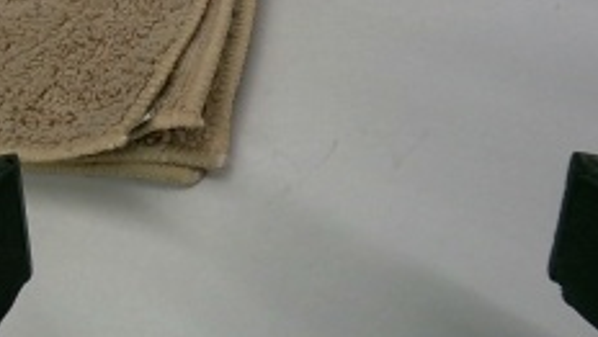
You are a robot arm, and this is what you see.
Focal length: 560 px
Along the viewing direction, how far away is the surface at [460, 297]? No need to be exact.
0.14 meters from the camera.
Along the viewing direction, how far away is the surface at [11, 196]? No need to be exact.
0.08 meters from the camera.
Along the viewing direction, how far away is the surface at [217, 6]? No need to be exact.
0.18 meters from the camera.
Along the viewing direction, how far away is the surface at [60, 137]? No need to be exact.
0.16 meters from the camera.
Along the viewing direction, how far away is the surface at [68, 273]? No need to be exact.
0.16 meters from the camera.
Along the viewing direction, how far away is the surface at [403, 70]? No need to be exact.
0.18 meters from the camera.
